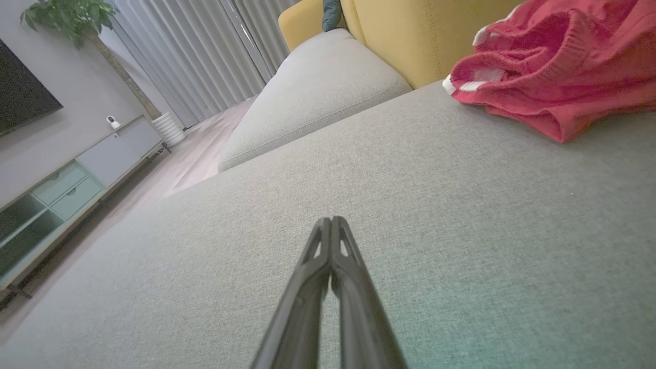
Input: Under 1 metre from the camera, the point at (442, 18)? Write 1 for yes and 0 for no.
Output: 1
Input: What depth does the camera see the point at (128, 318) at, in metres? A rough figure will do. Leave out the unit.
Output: 0.25
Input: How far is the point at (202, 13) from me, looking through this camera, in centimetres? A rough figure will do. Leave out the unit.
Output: 304
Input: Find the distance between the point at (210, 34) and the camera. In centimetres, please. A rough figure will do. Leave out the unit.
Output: 317
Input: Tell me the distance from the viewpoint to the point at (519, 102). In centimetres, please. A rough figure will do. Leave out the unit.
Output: 20
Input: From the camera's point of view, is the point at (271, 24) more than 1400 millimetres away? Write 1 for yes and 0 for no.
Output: 1
